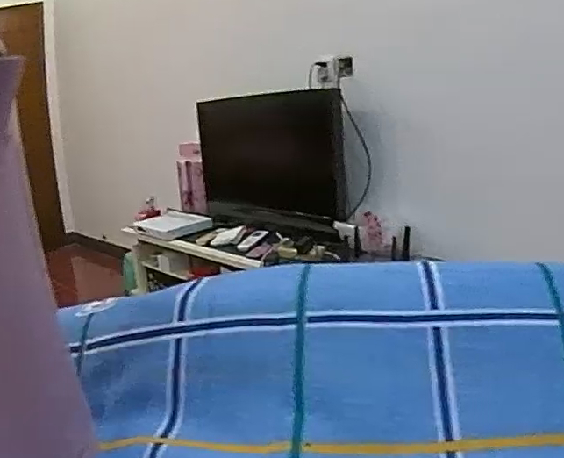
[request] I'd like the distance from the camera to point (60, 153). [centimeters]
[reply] 416.6 cm.
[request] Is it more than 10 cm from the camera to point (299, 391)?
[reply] Yes.
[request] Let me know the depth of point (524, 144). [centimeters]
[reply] 136.0 cm.
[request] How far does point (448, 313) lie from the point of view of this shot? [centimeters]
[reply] 30.0 cm.
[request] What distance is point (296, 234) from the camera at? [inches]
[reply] 73.4 in.
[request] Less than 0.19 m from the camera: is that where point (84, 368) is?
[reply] No.
